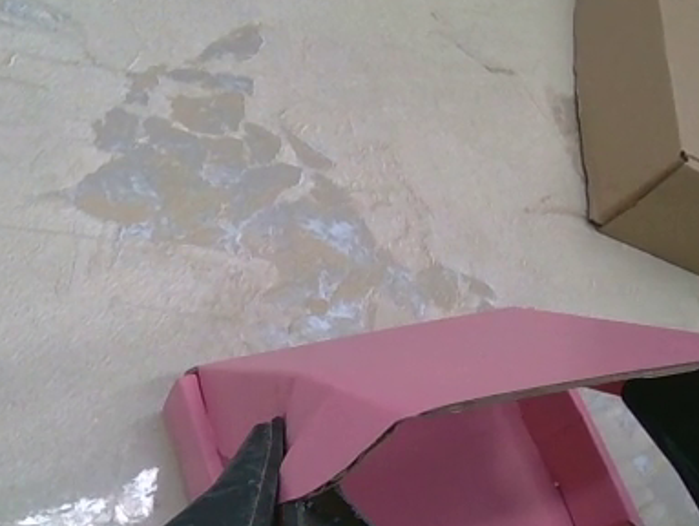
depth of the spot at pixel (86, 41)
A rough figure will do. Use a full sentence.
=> The camera's distance to the spot at pixel (86, 41) comes out to 26 cm.
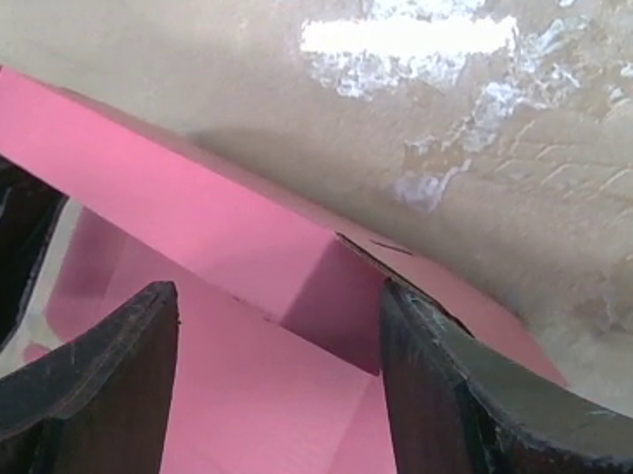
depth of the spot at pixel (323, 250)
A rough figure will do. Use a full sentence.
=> The camera's distance to the spot at pixel (323, 250) comes out to 14 cm.
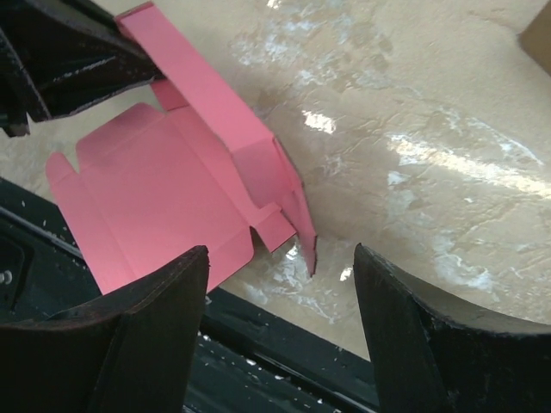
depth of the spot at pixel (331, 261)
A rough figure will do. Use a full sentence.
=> The camera's distance to the spot at pixel (331, 261) comes out to 24 cm.
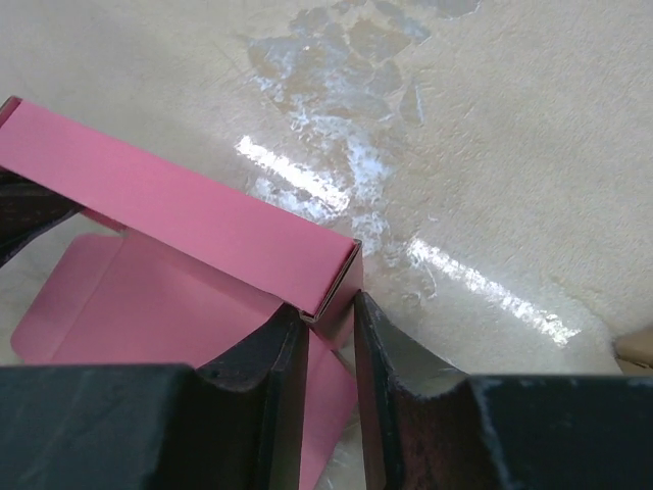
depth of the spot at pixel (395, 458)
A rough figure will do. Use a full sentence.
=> The camera's distance to the spot at pixel (395, 458) comes out to 7 cm.
